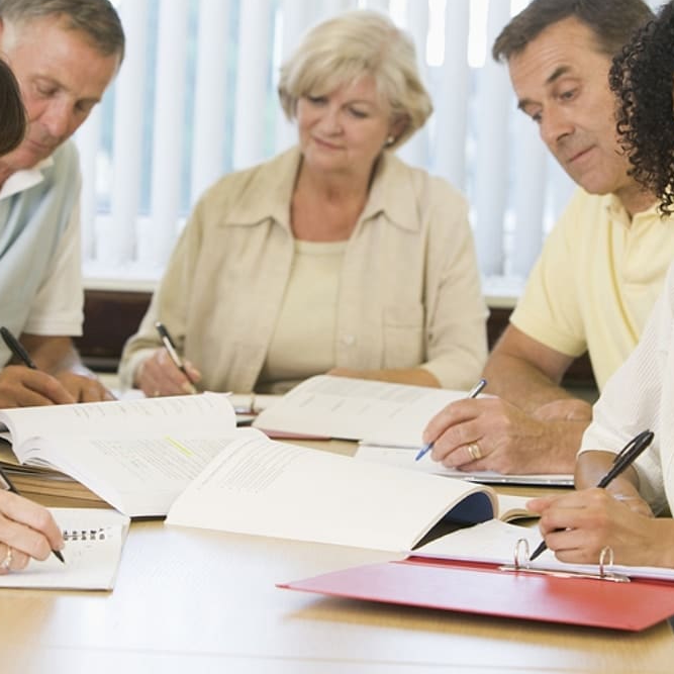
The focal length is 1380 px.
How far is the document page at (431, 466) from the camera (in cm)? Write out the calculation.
Edges: (356, 450), (569, 486)
Actual size ≈ 28.1 cm
Apparent size = √((569 - 356)² + (486 - 450)²) = 216 px
Depth = focal length · actual size / apparent size = 1380 · 28.1 / 216 = 179.5 cm
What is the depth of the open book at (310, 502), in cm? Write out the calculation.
Edges: (194, 479), (495, 516)
Actual size ≈ 31.8 cm
Apparent size = √((495 - 194)² + (516 - 479)²) = 303 px
Depth = focal length · actual size / apparent size = 1380 · 31.8 / 303 = 144.8 cm
